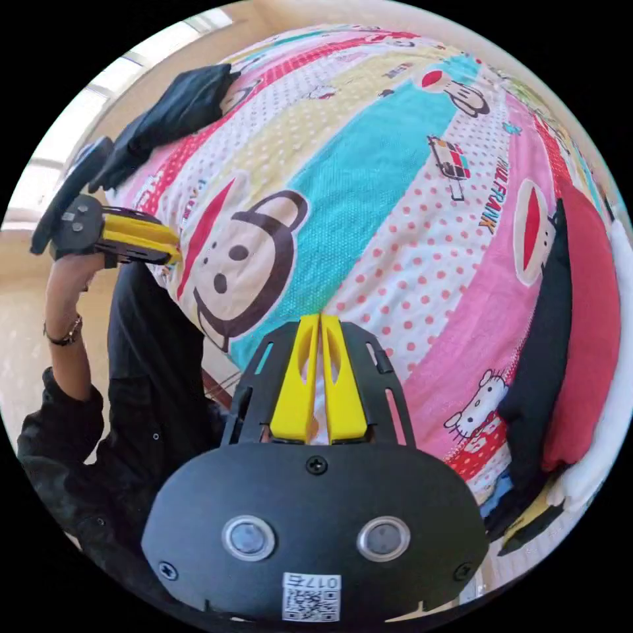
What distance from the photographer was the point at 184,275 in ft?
0.76

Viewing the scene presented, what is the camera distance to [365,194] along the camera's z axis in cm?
16.9

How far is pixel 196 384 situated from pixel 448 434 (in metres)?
0.49

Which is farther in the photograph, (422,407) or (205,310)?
(205,310)

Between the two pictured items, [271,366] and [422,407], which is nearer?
[271,366]

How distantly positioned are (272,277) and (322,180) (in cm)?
12.9

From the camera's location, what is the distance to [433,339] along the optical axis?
6.27 inches

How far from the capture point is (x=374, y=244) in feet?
0.57

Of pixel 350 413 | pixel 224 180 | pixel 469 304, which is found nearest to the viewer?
pixel 350 413

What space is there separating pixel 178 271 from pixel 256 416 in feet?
0.93

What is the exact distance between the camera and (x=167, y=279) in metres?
0.25

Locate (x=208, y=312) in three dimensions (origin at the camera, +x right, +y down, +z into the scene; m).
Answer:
(-0.146, -0.013, 0.222)

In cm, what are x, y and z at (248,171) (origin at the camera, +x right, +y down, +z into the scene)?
(-9.8, -21.6, 20.3)

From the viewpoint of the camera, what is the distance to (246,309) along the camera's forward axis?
0.674ft

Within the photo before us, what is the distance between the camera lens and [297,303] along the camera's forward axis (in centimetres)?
19.1

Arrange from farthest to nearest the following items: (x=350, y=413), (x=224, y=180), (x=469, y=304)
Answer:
(x=224, y=180) > (x=469, y=304) > (x=350, y=413)

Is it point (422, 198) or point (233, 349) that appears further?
point (233, 349)

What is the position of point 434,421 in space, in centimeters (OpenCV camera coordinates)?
(12.4, 10.3, 15.5)

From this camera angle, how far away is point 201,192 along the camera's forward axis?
221mm

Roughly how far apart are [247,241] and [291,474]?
0.23 m

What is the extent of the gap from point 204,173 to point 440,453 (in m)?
0.54

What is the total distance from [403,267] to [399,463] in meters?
0.17

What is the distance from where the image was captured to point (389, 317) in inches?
6.63
